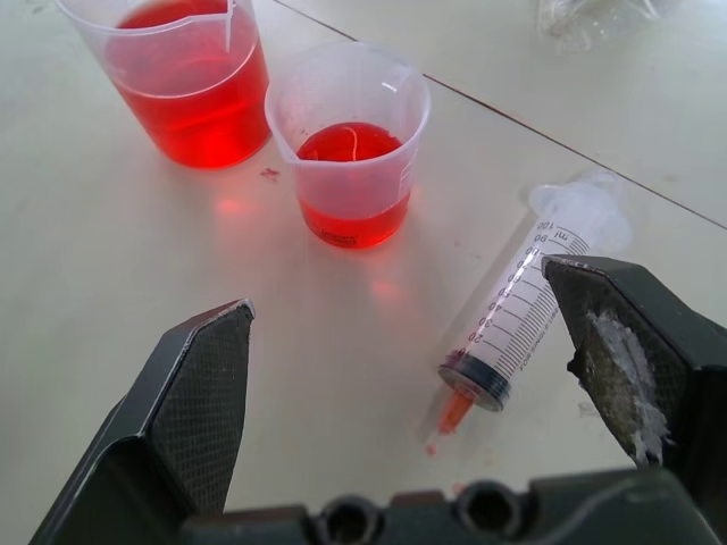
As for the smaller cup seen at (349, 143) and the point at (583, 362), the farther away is the smaller cup seen at (349, 143).
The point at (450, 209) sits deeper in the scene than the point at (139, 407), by twenty-two centimetres.
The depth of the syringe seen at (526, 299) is twenty-four centimetres.
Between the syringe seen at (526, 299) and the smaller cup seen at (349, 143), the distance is thirteen centimetres.
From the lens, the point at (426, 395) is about twenty-four centimetres away.
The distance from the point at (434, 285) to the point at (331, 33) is twenty-two centimetres.
